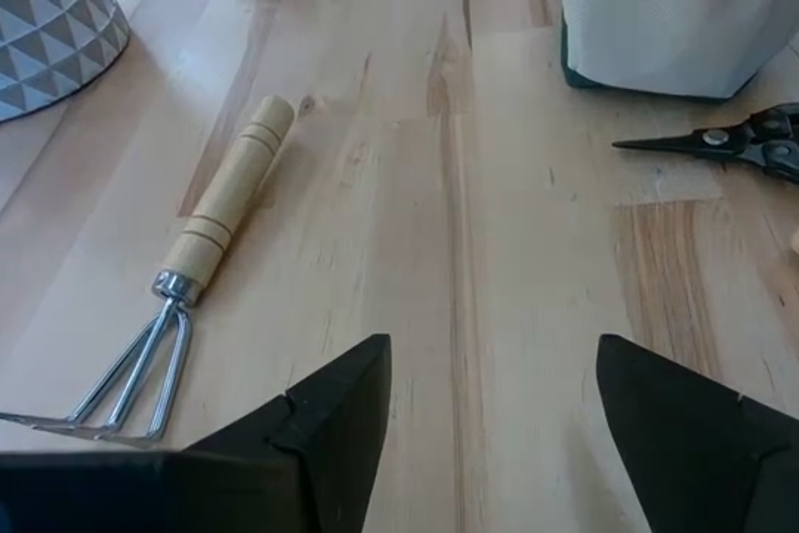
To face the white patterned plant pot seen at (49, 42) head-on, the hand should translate 22.8 centimeters left and 8.4 centimeters up.
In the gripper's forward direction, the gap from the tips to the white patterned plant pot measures 18.5 centimeters.
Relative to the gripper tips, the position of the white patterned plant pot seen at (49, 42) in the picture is higher.
